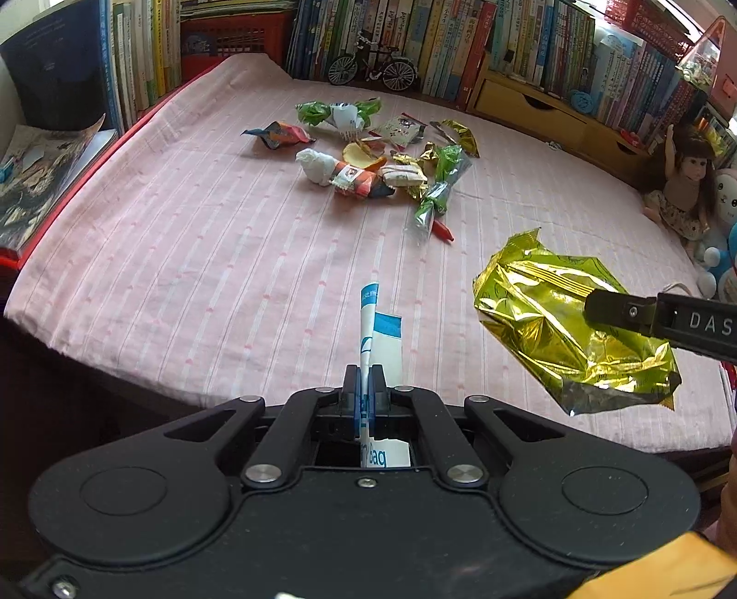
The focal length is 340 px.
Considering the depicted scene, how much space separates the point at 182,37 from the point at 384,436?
0.755 m

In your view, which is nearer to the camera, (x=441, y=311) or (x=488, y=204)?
(x=441, y=311)

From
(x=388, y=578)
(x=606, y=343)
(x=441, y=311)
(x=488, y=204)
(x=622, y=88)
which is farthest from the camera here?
(x=622, y=88)

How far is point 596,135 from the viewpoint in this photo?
21.48 inches

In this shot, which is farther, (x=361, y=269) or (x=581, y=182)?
(x=581, y=182)

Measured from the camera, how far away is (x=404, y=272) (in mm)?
324

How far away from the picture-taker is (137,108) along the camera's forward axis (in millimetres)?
440

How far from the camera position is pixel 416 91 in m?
0.604

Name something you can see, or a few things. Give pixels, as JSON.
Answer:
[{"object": "white-blue bag", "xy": [376, 332]}]

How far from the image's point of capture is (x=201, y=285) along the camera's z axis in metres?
0.281

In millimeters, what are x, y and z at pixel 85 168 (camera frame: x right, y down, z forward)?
(-333, -145, 287)

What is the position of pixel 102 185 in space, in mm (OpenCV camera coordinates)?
(-289, -116, 282)

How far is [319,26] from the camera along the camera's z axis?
1.581 ft

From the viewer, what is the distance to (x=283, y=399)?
23.9cm

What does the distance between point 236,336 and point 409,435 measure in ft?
0.666

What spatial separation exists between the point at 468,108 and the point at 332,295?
51.3cm

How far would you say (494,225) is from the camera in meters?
0.389

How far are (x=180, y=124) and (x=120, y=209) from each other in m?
0.166
